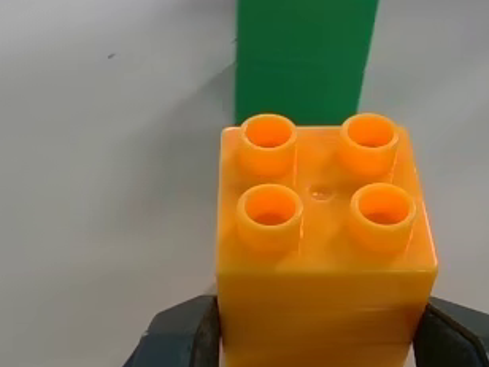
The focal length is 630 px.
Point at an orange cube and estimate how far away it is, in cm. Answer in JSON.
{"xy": [327, 267], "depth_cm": 8.9}
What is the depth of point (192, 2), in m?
0.198
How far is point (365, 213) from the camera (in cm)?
9.3
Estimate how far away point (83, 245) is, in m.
0.133
